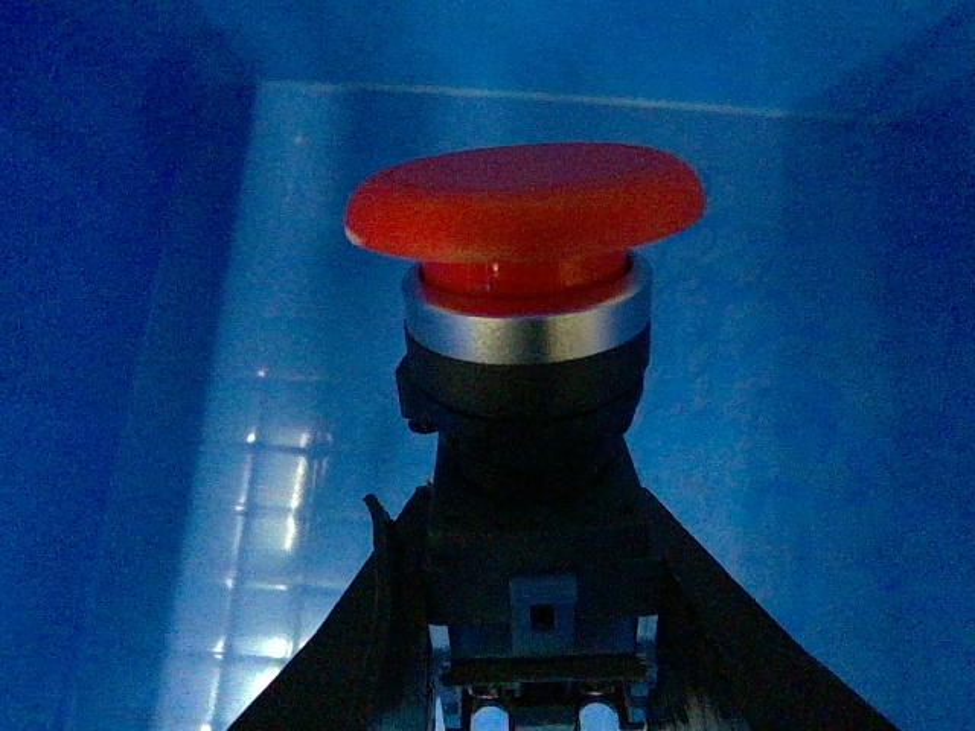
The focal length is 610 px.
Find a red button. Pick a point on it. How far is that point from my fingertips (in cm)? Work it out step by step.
Where the fingertips would meet: pixel (535, 509), depth ≈ 10.0 cm
Red button: pixel (520, 221), depth ≈ 6.1 cm
Ahead = object depth − fingertip depth = 6.1 − 10.0 = -3.9 cm
Right of the fingertips ≈ -0.5 cm
Down from the fingertips ≈ -3.8 cm
Straight-line distance = √(ahead² + right² + down²) = √((-3.9)² + (-0.5)² + (-3.8)²) = 5.5 cm
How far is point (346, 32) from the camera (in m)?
0.225
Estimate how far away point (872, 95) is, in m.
0.235
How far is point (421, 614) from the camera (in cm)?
7.5
